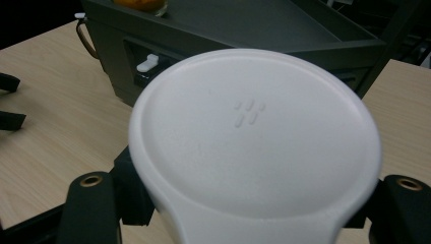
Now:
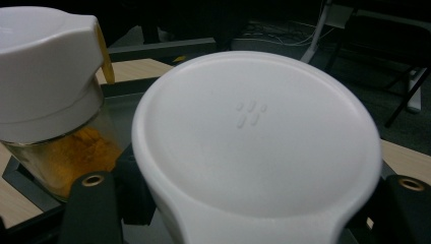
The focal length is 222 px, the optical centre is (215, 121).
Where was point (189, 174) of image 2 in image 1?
moved
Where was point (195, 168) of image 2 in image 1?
moved
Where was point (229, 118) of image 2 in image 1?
moved
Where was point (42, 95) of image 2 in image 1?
out of view
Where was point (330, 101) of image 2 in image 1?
moved
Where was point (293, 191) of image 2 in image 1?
moved
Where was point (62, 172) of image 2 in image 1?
out of view
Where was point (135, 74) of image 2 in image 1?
hidden
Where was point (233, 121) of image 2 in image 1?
moved
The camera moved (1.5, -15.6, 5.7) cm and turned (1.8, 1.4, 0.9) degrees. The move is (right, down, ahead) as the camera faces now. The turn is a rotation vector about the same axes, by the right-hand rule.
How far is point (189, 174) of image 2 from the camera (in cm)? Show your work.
Same point in image 1: it moved, so can't triangulate
Depth ≈ 6.5 cm
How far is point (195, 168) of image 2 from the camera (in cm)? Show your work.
Same point in image 1: it moved, so can't triangulate
Depth ≈ 6.7 cm
